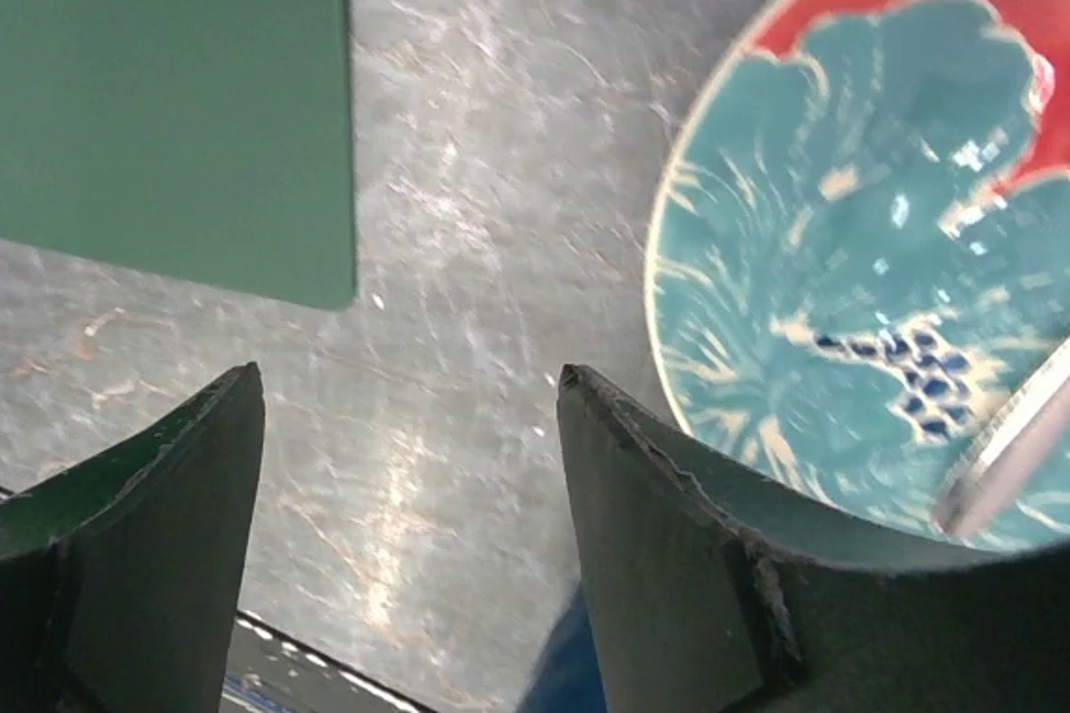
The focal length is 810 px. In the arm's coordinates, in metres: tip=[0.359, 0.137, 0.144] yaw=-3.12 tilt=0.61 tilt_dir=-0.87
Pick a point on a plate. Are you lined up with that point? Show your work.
Plate: at (942, 153)
Spot straight below the gripper: (582, 185)
Gap right in the picture ≈ 0.096 m
Gap up in the picture ≈ 0.024 m
Picture right, in the arm's axes = (cos(yaw), sin(yaw)) = (cos(-3.12), sin(-3.12)) = (-1.000, -0.022)
Picture up, in the arm's axes = (-sin(yaw), cos(yaw)) = (0.022, -1.000)
Move = gap right × picture right + gap up × picture up = 0.096 × (-1.000, -0.022) + 0.024 × (0.022, -1.000) = (-0.095, -0.026) m
Goal = tip + move = (0.359, 0.137) + (-0.095, -0.026) = (0.264, 0.111) m
Length of the move = √((-0.095)² + (-0.026)²) = 0.098 m
Lined up (within 0.02 m)? 0.098 ≥ 0.02, so no
